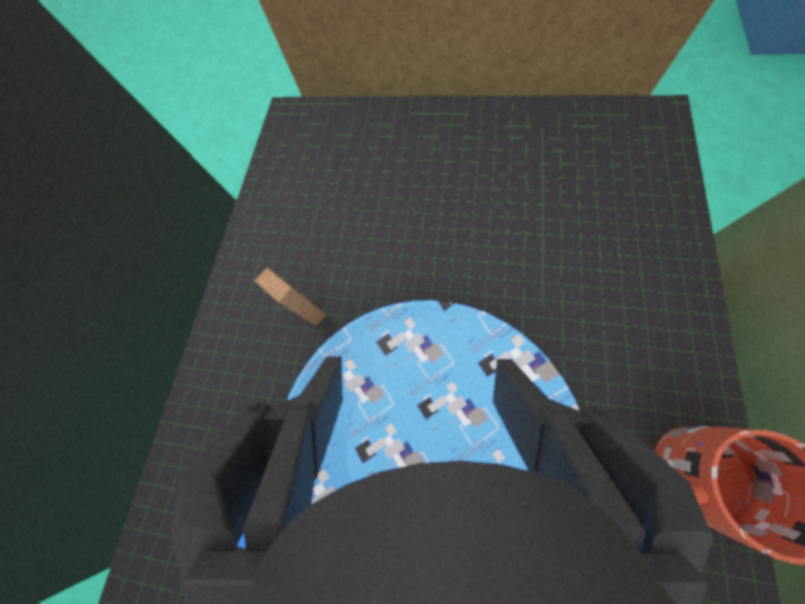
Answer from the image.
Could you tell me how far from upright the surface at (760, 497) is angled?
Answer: 4°
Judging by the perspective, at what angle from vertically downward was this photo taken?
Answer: 19°
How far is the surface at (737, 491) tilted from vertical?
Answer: 90°
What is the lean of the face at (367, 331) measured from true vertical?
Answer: 56°
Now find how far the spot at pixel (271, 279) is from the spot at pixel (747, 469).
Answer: 407 mm
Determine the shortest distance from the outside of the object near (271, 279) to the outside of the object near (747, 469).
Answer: 294 mm
